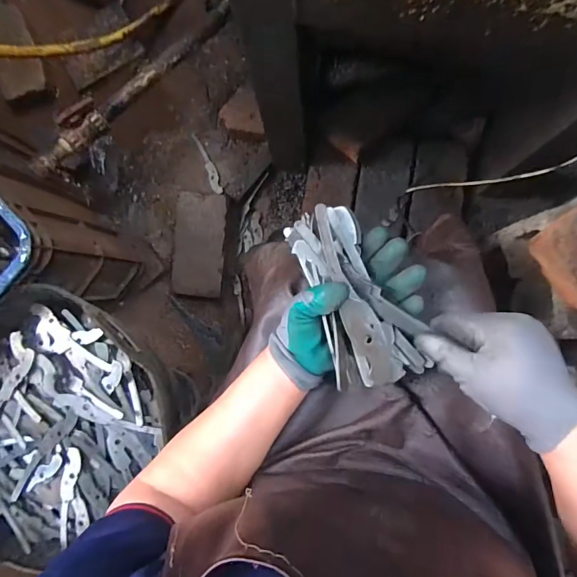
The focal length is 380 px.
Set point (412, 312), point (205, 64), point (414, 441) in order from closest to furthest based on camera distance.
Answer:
point (412, 312) → point (414, 441) → point (205, 64)

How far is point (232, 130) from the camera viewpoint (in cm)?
94.7

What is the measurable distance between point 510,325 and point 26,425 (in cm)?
67.6

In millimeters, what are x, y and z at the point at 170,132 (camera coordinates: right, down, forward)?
(-305, -403, 1006)

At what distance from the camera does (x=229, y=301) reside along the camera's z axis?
0.936 m

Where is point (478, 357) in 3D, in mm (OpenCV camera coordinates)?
(155, 56, 302)

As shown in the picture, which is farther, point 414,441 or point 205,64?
point 205,64

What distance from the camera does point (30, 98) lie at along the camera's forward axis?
3.354 ft

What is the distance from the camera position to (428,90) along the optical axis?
849mm

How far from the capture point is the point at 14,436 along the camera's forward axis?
22.94 inches

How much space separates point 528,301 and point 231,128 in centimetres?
74.1

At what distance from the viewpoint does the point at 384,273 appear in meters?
0.364

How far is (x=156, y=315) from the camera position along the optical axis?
0.922m

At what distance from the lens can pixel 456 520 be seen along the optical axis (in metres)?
0.268

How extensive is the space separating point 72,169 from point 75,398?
2.105 ft

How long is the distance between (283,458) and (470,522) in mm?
178

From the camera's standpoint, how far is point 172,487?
33.1 cm

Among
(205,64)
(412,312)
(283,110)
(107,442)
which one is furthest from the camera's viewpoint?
(205,64)

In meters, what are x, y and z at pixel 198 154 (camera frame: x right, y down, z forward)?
(-0.221, -0.329, 0.957)

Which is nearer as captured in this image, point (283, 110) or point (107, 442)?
point (107, 442)

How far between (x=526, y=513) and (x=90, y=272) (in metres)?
0.748

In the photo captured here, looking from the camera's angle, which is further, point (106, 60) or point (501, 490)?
point (106, 60)

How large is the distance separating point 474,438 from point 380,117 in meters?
0.736
